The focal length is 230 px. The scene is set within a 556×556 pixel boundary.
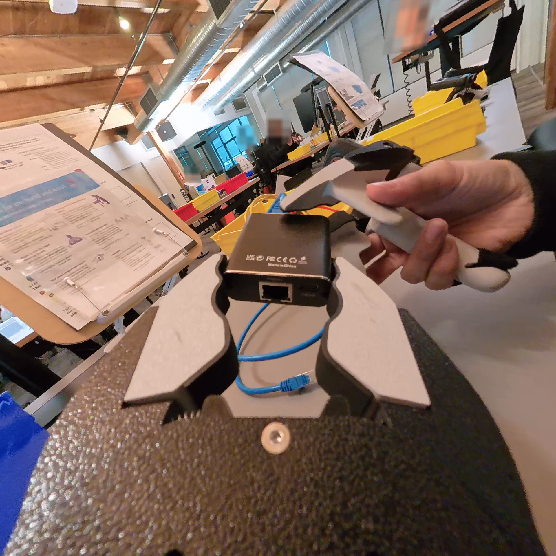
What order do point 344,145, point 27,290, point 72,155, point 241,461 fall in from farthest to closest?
1. point 72,155
2. point 27,290
3. point 344,145
4. point 241,461

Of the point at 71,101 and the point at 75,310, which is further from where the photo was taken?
the point at 71,101

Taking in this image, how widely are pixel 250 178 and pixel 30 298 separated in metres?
4.830

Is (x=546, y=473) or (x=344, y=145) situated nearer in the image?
(x=546, y=473)

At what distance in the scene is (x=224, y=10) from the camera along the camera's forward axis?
9.924 feet

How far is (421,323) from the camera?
0.784 feet

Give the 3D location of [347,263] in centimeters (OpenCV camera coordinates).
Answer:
(3.5, -0.7, 11.7)

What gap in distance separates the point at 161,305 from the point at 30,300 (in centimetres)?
45.2

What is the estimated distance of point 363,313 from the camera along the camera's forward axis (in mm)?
86

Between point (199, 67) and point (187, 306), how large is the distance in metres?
5.522

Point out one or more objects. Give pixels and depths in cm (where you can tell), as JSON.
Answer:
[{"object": "printed sheet", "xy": [69, 228], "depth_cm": 44.4}, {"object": "blue cord", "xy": [270, 358]}, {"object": "grey table", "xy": [469, 346], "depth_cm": 20.0}]

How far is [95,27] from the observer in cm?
340.6

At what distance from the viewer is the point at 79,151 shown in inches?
21.02

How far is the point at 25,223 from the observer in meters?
0.414

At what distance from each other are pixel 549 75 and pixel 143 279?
4.256m

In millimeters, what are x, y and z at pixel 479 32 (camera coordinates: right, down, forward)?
(3680, -4471, 4250)

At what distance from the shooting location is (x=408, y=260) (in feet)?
0.575

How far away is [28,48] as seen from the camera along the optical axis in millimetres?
3042
